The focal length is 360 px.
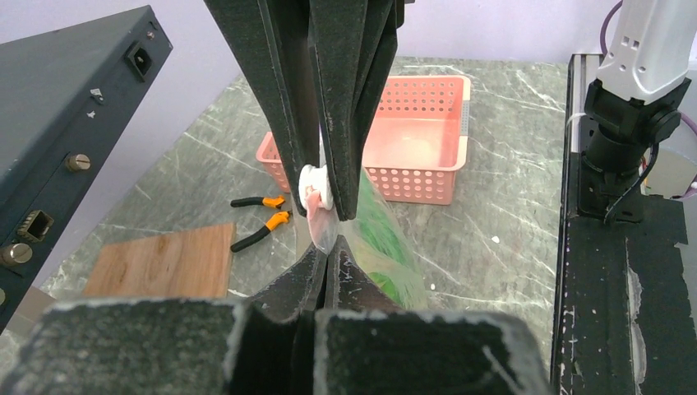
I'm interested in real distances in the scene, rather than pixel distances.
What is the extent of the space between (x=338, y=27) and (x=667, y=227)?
517mm

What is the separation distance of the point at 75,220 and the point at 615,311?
0.772 metres

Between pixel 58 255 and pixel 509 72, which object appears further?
pixel 509 72

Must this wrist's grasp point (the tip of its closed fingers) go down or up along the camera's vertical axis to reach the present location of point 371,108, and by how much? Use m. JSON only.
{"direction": "up", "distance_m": 0.051}

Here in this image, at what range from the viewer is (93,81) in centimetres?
25.0

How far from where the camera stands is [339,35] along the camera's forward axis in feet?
0.315

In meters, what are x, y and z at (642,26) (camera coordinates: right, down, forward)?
(0.271, -0.159, 0.323)

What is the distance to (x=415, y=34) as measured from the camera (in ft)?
2.473

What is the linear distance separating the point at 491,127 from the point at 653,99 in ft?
0.798

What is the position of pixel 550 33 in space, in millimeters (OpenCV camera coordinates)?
(382, -313, 662)

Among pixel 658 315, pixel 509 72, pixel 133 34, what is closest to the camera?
pixel 133 34

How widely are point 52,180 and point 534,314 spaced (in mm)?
449

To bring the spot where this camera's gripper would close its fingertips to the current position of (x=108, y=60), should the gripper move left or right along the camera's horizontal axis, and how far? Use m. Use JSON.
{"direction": "left", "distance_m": 0.178}

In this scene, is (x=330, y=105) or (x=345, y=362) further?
(x=330, y=105)

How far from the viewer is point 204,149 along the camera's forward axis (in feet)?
2.291

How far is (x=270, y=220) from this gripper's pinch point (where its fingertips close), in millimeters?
397

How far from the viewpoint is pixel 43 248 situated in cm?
19.3

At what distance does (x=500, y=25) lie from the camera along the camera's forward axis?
2.240ft

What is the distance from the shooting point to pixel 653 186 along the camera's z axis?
46.5cm

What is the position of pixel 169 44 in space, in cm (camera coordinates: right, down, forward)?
(-18.3, -16.0, 36.3)

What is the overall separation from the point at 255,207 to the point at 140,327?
0.556m

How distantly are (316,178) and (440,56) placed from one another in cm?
74.7

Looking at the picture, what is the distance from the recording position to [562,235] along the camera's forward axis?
453mm

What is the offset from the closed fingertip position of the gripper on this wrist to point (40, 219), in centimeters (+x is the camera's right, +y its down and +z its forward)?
(-16.3, -0.7, 4.4)

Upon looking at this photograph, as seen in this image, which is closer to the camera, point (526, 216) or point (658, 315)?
point (658, 315)

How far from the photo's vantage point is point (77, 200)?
0.721ft

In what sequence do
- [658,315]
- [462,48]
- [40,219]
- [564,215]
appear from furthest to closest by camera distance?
[462,48] > [564,215] > [658,315] > [40,219]
